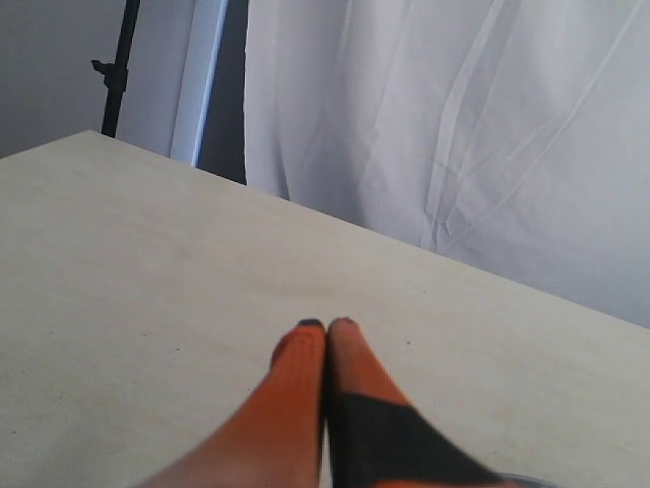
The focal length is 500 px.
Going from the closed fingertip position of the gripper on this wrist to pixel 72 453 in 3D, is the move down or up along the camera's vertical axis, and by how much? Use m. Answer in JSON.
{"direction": "down", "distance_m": 0.097}

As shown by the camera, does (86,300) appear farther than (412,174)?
No

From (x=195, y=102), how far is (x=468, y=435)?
0.761 metres

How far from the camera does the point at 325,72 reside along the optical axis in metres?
0.735

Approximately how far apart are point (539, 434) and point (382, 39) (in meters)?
0.522

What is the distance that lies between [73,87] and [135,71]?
0.355ft

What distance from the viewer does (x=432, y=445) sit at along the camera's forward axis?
0.068 m

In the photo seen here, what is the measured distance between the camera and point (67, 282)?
401mm

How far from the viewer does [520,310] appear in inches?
23.46

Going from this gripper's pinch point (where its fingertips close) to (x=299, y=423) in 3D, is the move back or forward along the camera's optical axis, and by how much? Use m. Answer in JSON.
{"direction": "back", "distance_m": 0.046}

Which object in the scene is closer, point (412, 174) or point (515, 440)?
point (515, 440)

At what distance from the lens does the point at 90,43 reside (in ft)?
2.615

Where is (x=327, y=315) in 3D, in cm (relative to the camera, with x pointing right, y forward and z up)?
(0.3, 46.7, -8.8)

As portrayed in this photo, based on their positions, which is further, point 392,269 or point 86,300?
point 392,269

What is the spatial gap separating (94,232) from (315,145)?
38.7cm

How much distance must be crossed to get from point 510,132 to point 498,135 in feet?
0.054

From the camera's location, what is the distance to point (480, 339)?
0.513 m

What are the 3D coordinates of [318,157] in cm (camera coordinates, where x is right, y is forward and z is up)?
(-0.9, 78.3, 10.1)

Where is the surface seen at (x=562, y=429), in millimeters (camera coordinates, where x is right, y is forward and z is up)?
(200, 424, -175)

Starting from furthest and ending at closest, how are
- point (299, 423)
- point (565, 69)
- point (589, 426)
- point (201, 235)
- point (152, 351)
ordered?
1. point (565, 69)
2. point (201, 235)
3. point (589, 426)
4. point (152, 351)
5. point (299, 423)

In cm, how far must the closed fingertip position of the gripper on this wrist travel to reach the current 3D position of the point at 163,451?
22.6

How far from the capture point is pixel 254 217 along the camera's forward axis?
0.606 meters

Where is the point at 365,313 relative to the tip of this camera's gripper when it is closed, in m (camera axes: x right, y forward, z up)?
(0.039, 0.370, -0.059)

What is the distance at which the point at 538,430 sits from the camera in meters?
0.414

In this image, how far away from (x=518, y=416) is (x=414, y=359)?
94 mm

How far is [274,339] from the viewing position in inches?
16.35

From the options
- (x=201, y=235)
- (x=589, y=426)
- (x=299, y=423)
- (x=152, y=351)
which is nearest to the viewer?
(x=299, y=423)
